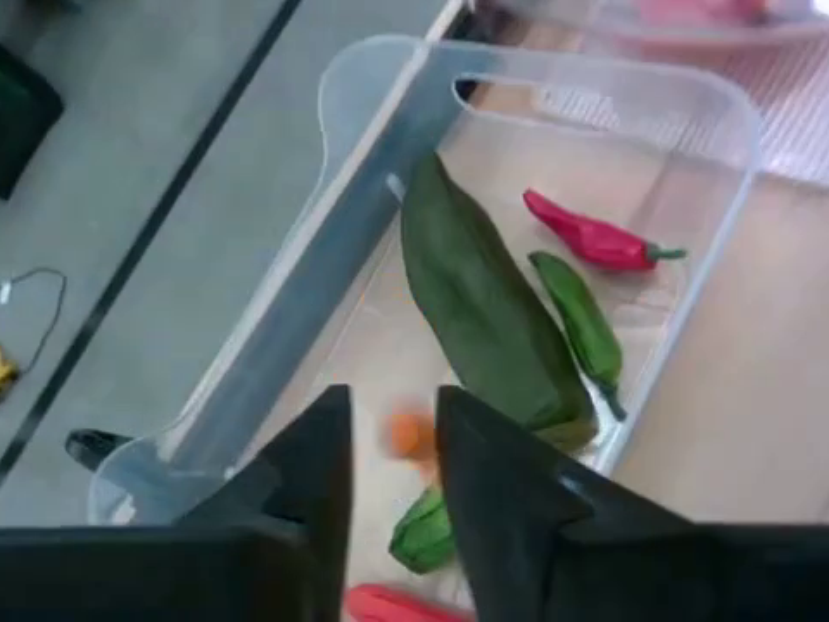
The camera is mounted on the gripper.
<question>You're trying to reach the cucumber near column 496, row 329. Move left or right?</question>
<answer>right</answer>
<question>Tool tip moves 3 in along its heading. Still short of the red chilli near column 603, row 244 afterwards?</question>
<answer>Yep.</answer>
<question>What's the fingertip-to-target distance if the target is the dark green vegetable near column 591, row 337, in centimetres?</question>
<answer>11.3</answer>
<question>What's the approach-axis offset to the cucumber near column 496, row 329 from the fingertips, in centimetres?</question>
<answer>8.0</answer>
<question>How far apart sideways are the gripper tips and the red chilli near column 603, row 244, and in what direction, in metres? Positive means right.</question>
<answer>0.087</answer>
